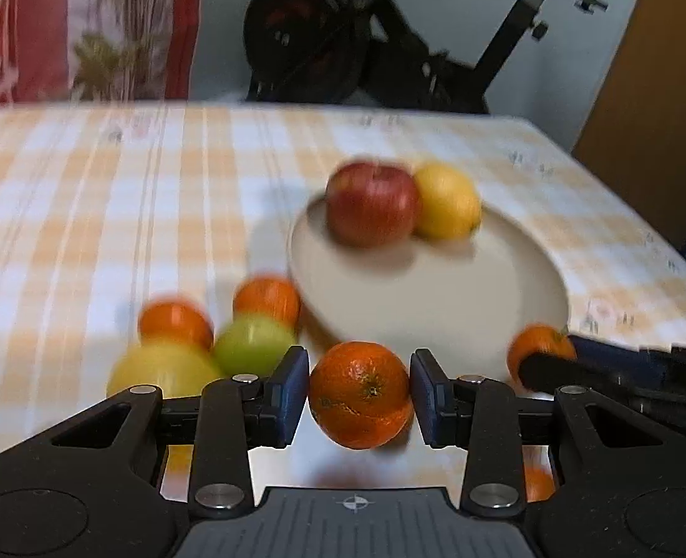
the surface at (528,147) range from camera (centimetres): 55
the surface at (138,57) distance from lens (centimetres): 80
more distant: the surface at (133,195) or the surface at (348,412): surface at (133,195)
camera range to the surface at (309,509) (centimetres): 6
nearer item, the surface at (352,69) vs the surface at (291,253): surface at (291,253)
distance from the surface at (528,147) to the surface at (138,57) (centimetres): 75
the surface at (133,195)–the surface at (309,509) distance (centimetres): 32
